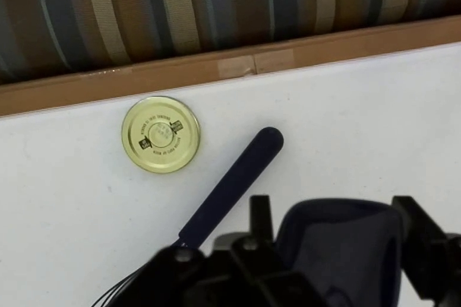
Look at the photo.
Can I get the width of the gold jar lid at pixel x=161, y=126?
My estimate is 6.6 centimeters.
depth from camera for the gold jar lid at pixel x=161, y=126
The camera is 37.3 centimeters from the gold jar lid at pixel x=161, y=126.
